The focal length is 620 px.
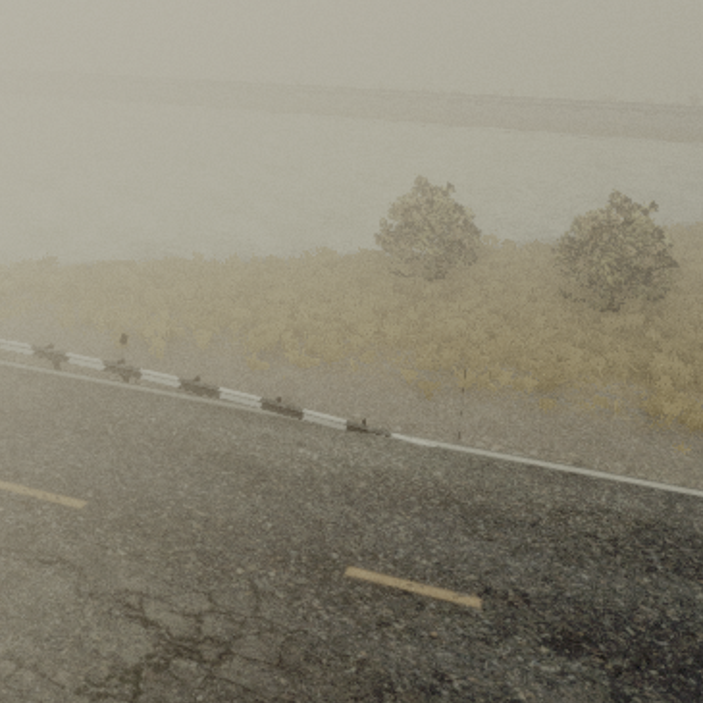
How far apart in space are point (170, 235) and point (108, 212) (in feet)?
14.6

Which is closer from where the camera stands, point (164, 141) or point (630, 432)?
point (630, 432)

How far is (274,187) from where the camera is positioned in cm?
2900

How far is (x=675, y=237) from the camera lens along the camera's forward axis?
21.3m

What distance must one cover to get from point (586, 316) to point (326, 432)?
861 centimetres

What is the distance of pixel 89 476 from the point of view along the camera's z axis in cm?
1231

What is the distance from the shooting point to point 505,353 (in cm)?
1572

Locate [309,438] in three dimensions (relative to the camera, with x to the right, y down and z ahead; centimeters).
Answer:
(-88, 186, 1314)

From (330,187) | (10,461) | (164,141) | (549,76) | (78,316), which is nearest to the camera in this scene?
(10,461)

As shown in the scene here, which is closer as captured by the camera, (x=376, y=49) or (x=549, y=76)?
(x=549, y=76)

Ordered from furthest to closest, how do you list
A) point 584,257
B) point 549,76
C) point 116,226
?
point 549,76 > point 116,226 > point 584,257

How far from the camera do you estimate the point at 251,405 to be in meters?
13.9

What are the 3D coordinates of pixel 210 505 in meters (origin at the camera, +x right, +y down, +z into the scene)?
(-2.60, 2.88, 11.53)

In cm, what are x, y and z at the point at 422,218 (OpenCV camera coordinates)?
(224, -410, 1909)

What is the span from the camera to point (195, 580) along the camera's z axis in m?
10.2

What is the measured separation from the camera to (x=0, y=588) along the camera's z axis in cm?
1025

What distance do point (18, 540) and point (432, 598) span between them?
7313mm

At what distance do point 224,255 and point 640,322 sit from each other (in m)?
14.0

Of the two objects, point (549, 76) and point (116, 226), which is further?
point (549, 76)

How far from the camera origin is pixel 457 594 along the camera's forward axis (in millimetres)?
9699
